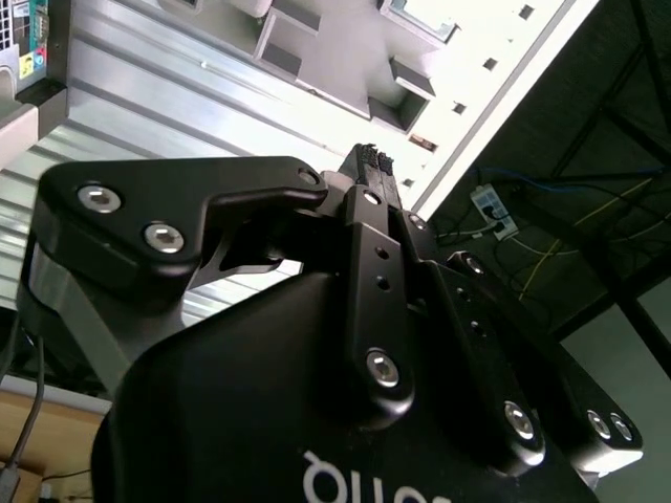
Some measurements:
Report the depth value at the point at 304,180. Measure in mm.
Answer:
I'd say 118 millimeters.
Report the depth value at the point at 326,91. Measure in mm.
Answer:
I'd say 332 millimeters.
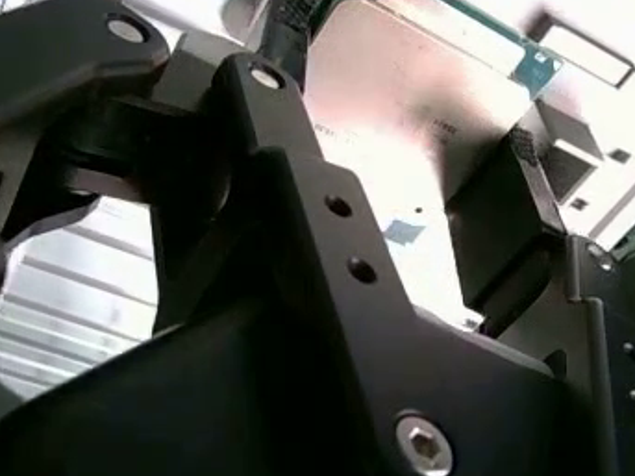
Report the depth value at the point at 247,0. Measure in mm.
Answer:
I'd say 367 millimeters.
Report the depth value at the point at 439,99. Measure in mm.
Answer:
I'd say 144 millimeters.
